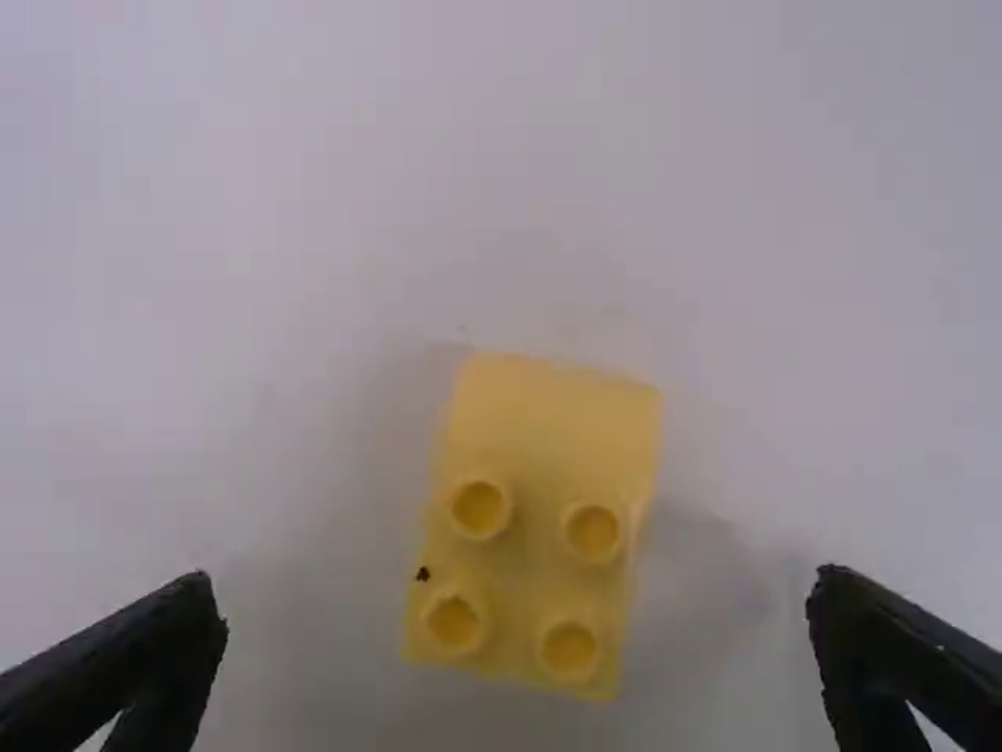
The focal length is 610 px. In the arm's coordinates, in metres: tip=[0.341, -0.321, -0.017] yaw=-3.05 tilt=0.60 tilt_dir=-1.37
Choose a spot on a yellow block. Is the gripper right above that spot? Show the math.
Yellow block: at (531, 527)
Going straight down, the gripper lands at: (523, 587)
Offset right in the picture ≈ 0.003 m
Offset up in the picture ≈ 0.013 m
Picture right, in the arm's axes = (cos(yaw), sin(yaw)) = (cos(-3.05), sin(-3.05)) = (-0.996, -0.091)
Picture up, in the arm's axes = (-sin(yaw), cos(yaw)) = (0.091, -0.996)
Move = offset right × picture right + offset up × picture up = 0.003 × (-0.996, -0.091) + 0.013 × (0.091, -0.996) = (-0.002, -0.013) m
Goal = tip + move = (0.341, -0.321) + (-0.002, -0.013) = (0.339, -0.334) m
Distance to move = √((-0.002)² + (-0.013)²) = 0.013 m
Lined up (within 0.02 m)? 0.013 < 0.02, so yes
